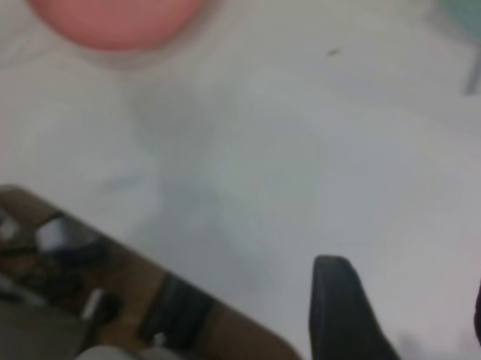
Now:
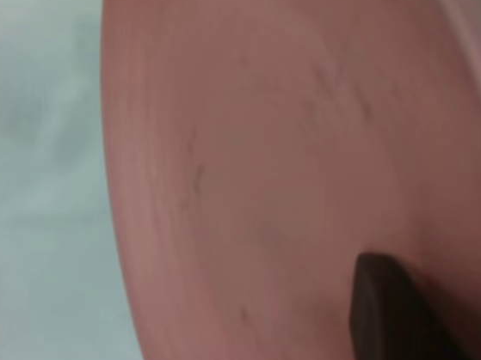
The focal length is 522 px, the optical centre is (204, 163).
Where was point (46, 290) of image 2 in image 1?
[256, 244]
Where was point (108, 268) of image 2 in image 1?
[299, 219]
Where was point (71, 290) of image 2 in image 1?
[275, 240]
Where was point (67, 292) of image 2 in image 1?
[272, 242]
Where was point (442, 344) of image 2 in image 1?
on the gripper
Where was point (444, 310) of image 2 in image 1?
on the gripper
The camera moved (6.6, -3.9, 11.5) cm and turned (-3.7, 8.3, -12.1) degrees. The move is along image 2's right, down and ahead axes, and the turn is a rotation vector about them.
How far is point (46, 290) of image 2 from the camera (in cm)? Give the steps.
Match in image 1: (256, 244)
Lens distortion: small
Without the rotation = (256, 244) rotated by (3.7, -8.3, 12.1) degrees = (166, 211)
Parallax in x = 166 - 46 = 120 px
Pixels from centre = 166 - 204 = -38 px
Depth = (focal length · move right - pixels from centre · move ahead) / parallax = (522 · 6.6 - (-38) · 11.5) / 120 = (3445.2 - (-437)) / 120 = 3882.2 / 120 = 32.4 cm
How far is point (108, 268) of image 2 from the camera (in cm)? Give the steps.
Match in image 1: (299, 219)
Lens distortion: small
Without the rotation = (299, 219) rotated by (3.7, -8.3, 12.1) degrees = (213, 195)
Parallax in x = 213 - 108 = 105 px
Pixels from centre = 213 - 204 = 9 px
Depth = (focal length · move right - pixels from centre · move ahead) / parallax = (522 · 6.6 - 9 · 11.5) / 105 = (3445.2 - 103.5) / 105 = 3341.7 / 105 = 31.8 cm
